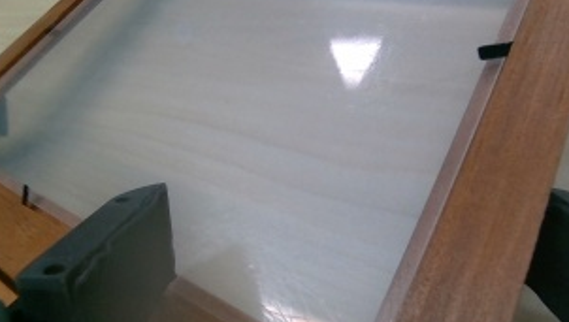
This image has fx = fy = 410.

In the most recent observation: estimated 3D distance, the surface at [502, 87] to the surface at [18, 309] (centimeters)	10
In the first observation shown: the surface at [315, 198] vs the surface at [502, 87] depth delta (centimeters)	6
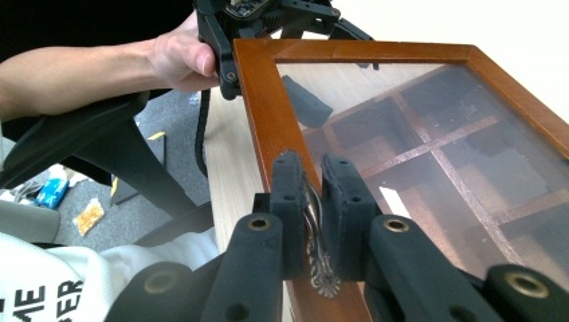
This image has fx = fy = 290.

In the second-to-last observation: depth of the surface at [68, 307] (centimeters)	6
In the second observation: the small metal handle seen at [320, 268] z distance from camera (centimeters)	9
